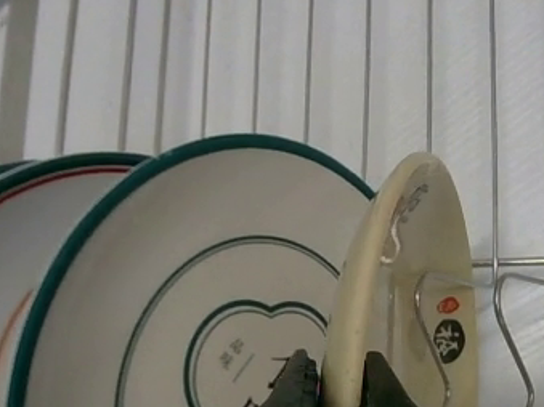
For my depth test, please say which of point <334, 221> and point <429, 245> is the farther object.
Between point <334, 221> and point <429, 245>, the one lying at greater depth is point <334, 221>.
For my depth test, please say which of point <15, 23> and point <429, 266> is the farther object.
Between point <15, 23> and point <429, 266>, the one lying at greater depth is point <15, 23>.
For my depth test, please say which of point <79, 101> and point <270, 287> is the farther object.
Between point <79, 101> and point <270, 287>, the one lying at greater depth is point <79, 101>.
